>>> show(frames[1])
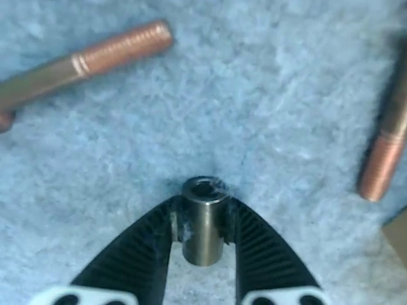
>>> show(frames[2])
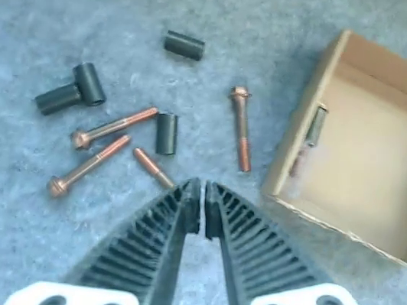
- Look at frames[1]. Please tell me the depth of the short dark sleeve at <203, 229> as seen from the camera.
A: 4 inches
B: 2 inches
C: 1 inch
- A: 4 inches
